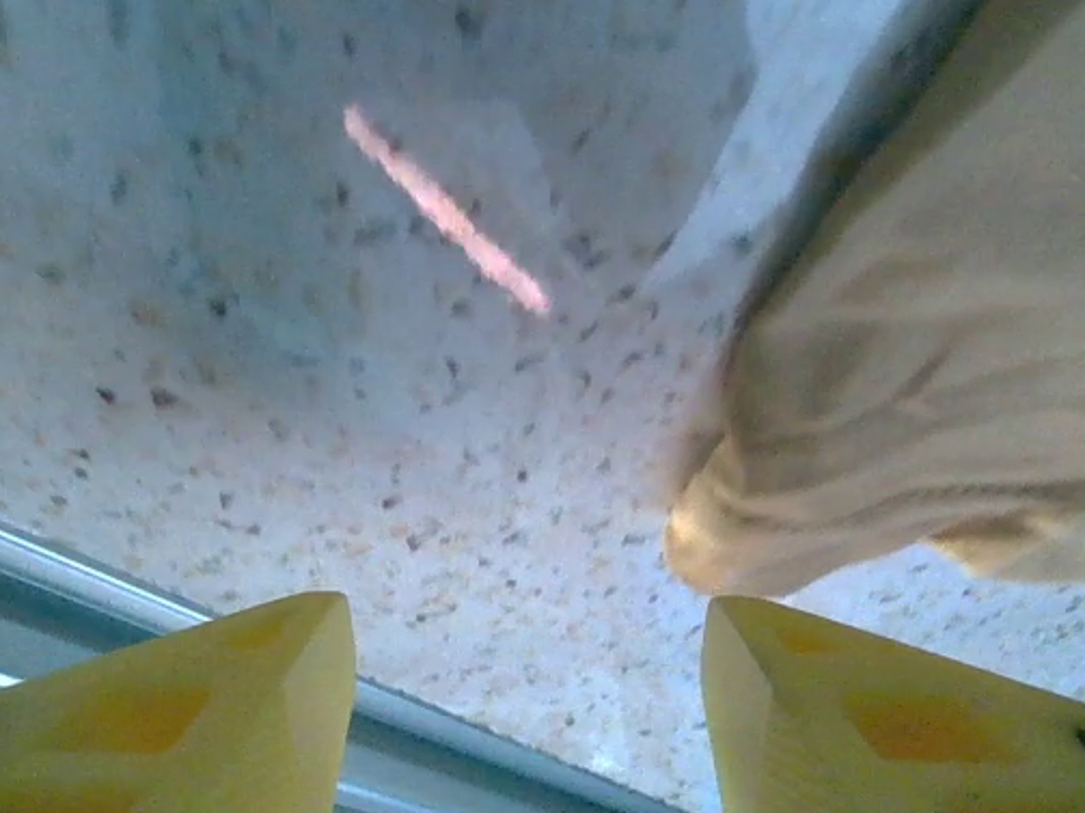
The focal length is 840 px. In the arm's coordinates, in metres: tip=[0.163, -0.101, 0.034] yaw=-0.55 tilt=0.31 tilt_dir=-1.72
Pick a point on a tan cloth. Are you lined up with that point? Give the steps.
Tan cloth: pixel (973, 369)
Where the gripper would land: (502, 444)
Offset right in the image ≈ 0.063 m
Offset up in the image ≈ 0.008 m
Image right, in the arm's axes = (cos(yaw), sin(yaw)) = (cos(-0.55), sin(-0.55)) = (0.853, -0.523)
Image up, in the arm's axes = (-sin(yaw), cos(yaw)) = (0.523, 0.853)
Move = offset right × image right + offset up × image up = 0.063 × (0.853, -0.523) + 0.008 × (0.523, 0.853) = (0.058, -0.026) m
Target = tip + move = (0.163, -0.101) + (0.058, -0.026) = (0.221, -0.127) m
Distance to move = √(0.058² + (-0.026)²) = 0.064 m
Lined up (within 0.02 m)? 0.064 ≥ 0.02, so no
